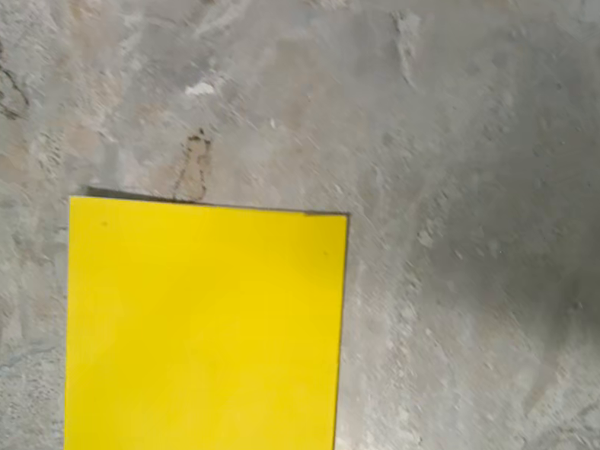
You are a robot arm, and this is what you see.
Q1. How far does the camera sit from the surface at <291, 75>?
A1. I'd estimate 19.0 centimetres.

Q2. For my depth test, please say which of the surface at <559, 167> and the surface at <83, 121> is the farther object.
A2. That would be the surface at <83, 121>.

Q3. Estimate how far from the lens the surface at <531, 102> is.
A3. That's 16.9 centimetres.

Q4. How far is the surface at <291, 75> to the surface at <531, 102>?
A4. Roughly 8.7 centimetres in a straight line.

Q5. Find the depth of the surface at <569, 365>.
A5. 16.9 centimetres from the camera.

